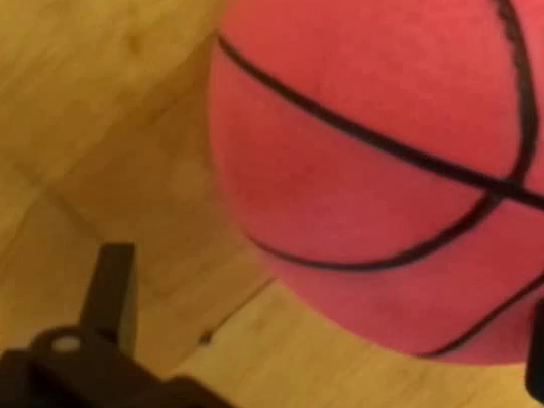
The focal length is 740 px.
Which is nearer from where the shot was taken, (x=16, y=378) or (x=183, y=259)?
(x=16, y=378)

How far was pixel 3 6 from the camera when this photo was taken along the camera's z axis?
7.91 inches

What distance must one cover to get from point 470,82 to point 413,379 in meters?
0.17

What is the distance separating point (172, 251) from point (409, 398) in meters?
0.11

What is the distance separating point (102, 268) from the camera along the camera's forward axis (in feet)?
0.46

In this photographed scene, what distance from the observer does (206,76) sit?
22.2 centimetres

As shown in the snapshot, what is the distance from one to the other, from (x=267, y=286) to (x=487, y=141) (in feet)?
0.42

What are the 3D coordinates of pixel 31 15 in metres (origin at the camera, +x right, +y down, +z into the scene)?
(-0.069, -0.054, 0.204)

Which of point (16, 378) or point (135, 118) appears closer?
point (16, 378)

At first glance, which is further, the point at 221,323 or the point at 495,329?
the point at 221,323

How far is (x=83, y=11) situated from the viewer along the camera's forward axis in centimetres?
20.6

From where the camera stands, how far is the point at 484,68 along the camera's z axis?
13.7cm

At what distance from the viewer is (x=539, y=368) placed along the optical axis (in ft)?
0.54

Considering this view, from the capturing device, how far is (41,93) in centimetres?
21.2

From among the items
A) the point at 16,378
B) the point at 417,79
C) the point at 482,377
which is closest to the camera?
the point at 16,378

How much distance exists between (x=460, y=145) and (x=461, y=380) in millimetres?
169

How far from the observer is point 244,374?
26.6cm

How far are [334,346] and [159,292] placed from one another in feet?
0.22

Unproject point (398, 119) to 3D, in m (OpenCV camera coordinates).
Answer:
(0.024, -0.016, 0.144)

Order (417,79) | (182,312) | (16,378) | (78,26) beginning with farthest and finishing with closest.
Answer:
(182,312), (78,26), (417,79), (16,378)

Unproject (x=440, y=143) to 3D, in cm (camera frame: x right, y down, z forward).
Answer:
(3.1, -1.1, 14.2)

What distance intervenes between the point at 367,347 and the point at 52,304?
4.45 inches

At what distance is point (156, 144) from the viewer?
226 mm
